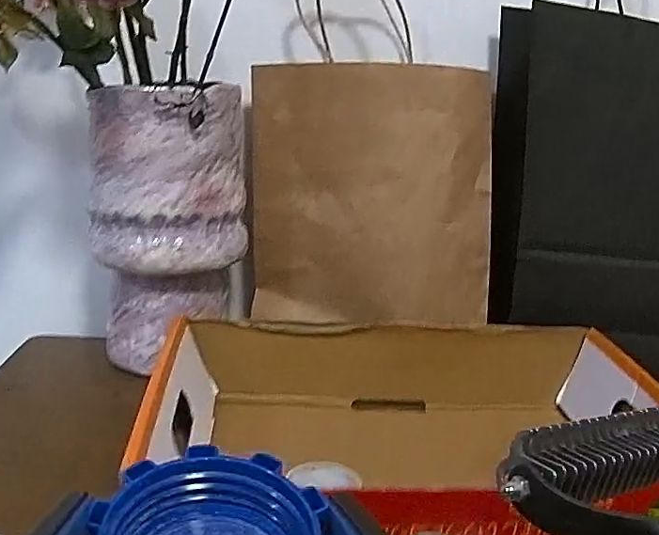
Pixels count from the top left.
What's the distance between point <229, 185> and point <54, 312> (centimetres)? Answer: 26.0 centimetres
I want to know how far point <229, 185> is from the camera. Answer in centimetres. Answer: 54.7 centimetres
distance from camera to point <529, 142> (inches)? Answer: 20.8 inches
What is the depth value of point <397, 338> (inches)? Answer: 20.7 inches
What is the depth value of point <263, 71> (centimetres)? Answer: 58.4 centimetres
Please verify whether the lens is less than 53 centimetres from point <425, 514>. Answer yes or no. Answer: yes
